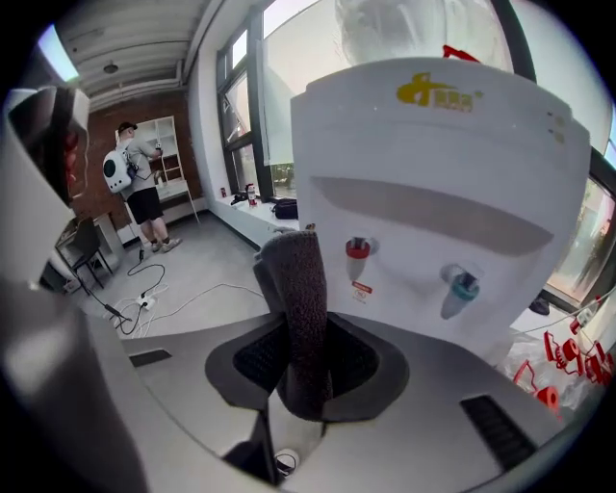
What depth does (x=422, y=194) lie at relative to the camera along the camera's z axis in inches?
3.81

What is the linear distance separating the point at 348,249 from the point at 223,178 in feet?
7.946

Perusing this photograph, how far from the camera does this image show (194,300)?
891 mm

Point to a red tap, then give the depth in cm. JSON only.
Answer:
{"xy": [358, 259], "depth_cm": 14.9}

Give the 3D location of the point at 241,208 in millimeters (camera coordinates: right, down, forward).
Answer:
(-691, -356, 1389)

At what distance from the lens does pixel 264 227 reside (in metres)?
1.110

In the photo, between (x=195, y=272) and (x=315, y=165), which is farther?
(x=195, y=272)

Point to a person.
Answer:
(140, 188)

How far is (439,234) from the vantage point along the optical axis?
4.12 inches

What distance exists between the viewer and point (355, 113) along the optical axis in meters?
0.096

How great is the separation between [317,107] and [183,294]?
1.437 meters

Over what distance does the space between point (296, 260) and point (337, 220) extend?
9.9 centimetres

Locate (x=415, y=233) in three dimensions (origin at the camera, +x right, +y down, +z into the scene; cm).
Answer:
(10.1, -0.9, 12.1)

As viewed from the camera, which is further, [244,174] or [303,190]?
[244,174]

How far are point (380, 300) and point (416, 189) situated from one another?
0.562 ft

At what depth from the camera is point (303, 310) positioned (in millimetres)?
85

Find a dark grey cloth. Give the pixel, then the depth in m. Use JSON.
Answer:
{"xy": [300, 309], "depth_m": 0.085}

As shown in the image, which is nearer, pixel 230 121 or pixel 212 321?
pixel 212 321

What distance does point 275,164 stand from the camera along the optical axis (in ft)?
4.152

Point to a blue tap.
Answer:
(461, 288)

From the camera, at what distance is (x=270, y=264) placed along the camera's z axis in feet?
0.303
